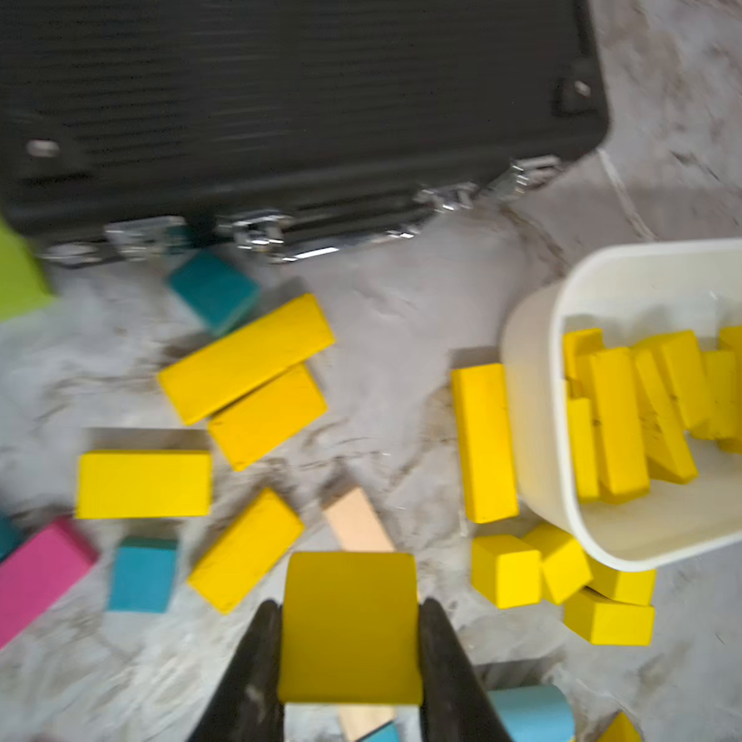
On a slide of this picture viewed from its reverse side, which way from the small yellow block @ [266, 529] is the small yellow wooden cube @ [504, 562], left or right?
Left
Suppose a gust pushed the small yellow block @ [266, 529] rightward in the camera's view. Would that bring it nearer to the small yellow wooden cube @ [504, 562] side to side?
Yes
